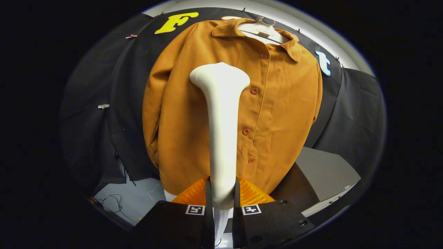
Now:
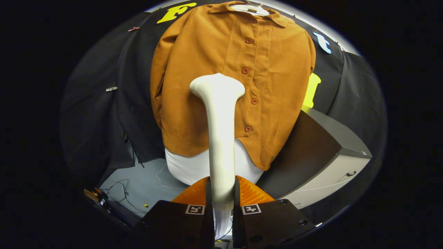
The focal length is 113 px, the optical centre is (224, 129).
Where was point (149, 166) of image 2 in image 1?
[141, 184]
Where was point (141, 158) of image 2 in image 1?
[133, 176]
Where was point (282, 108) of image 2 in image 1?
[277, 160]
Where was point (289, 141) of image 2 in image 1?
[280, 184]
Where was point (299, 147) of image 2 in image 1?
[288, 192]
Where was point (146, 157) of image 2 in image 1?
[137, 176]
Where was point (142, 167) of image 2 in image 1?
[134, 185]
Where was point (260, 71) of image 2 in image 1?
[261, 126]
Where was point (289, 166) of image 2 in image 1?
hidden
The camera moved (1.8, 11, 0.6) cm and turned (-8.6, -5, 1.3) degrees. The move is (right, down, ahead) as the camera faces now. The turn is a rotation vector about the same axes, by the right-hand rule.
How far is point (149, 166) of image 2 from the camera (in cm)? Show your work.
Match in image 1: (141, 184)
Lens distortion: too large to triangulate
Depth ≈ 113.2 cm
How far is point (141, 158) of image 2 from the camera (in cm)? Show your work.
Match in image 1: (133, 176)
Lens distortion: too large to triangulate
Depth ≈ 103.4 cm
